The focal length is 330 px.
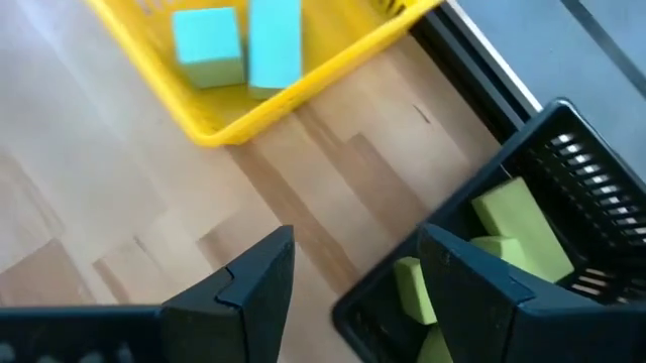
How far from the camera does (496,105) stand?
0.643 ft

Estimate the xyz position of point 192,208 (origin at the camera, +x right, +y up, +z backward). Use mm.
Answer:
(-75, -14, -180)

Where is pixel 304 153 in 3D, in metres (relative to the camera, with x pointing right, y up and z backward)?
(-0.015, 0.017, -0.194)

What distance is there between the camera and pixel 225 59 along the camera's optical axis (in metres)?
0.17

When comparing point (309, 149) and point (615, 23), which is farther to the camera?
point (615, 23)

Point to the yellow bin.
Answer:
(218, 127)

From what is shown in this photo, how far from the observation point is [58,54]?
0.603ft

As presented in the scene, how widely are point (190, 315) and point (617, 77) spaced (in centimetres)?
165.2

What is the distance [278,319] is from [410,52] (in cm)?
18.9

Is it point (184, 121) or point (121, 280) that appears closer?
point (184, 121)

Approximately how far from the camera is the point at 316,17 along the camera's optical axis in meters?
0.21

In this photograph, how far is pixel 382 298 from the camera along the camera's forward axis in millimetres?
184

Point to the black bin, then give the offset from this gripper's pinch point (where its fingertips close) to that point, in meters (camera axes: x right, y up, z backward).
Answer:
(565,151), offset (0.116, 0.035, -0.065)

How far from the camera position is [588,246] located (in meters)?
0.20

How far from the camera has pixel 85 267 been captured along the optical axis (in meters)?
0.17

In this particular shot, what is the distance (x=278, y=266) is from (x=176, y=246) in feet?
0.38

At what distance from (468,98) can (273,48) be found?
0.13 m

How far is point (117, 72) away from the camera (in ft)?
0.61
